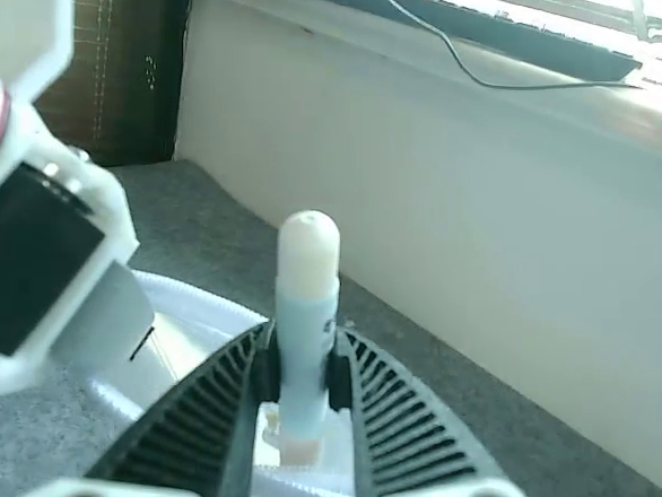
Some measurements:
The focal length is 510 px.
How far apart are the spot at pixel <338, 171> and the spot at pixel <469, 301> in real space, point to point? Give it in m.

0.190

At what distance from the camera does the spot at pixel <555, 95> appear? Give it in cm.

34.9

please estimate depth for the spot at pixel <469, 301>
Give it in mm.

471

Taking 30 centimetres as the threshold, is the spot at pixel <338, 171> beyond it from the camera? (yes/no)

Yes.

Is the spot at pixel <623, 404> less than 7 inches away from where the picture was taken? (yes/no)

No.

